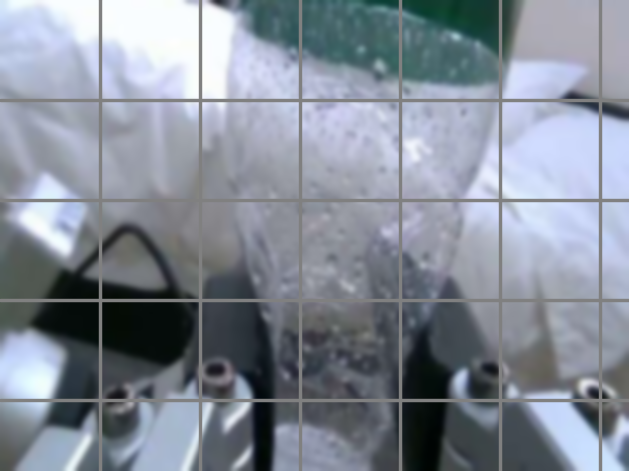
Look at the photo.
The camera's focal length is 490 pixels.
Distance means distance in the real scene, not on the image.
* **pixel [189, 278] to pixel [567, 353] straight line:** 26.4 inches
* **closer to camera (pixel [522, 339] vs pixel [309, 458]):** pixel [309, 458]
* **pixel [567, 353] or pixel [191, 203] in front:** pixel [191, 203]
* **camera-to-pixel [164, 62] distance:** 26.2 inches
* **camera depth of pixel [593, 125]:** 55.3 inches
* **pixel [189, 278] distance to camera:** 29.6 inches
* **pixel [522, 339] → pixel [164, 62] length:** 27.9 inches
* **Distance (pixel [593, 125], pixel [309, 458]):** 60.1 inches
